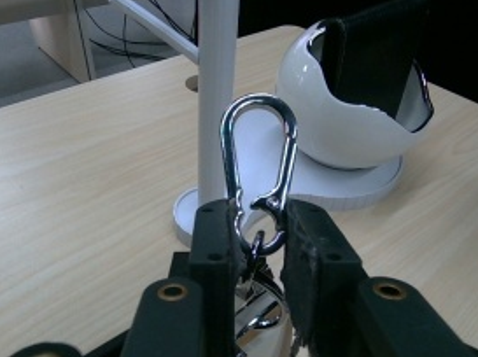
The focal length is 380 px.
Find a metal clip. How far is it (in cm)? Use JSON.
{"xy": [270, 202], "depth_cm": 12.5}
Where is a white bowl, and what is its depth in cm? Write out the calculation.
Pixel: (352, 137)
Edges: (279, 76), (421, 136)
Size in pixels = √((421 - 279)² + (136 - 76)²) = 154 px
Real size ≈ 12.1 cm
Distance from the camera = focal length × real size / size in pixels = 380 × 12.1 / 154 = 29.9 cm
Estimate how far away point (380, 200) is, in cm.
33.7
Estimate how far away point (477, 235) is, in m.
0.314
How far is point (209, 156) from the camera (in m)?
0.251
